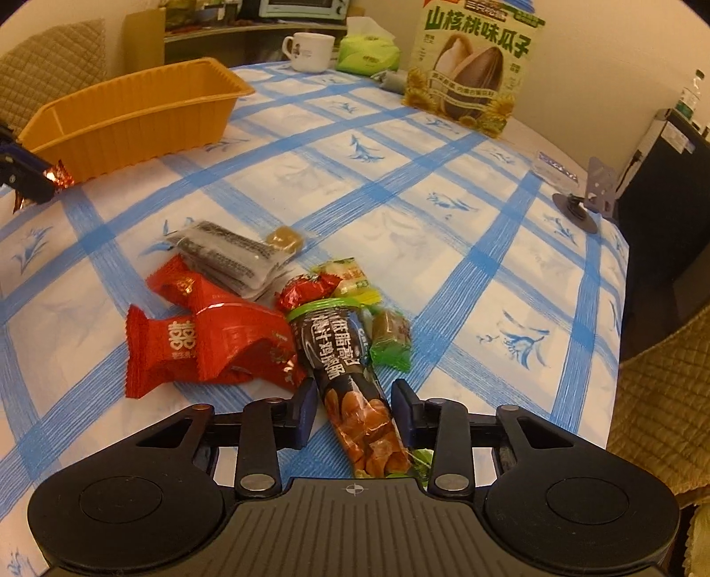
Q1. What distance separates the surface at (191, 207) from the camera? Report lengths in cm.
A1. 23.6

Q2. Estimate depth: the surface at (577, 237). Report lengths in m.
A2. 0.349

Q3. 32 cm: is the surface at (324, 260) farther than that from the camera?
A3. No.

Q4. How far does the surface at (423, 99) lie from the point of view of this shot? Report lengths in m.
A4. 0.484

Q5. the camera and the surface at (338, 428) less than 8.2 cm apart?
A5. No.

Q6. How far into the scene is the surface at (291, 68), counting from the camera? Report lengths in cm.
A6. 55.6

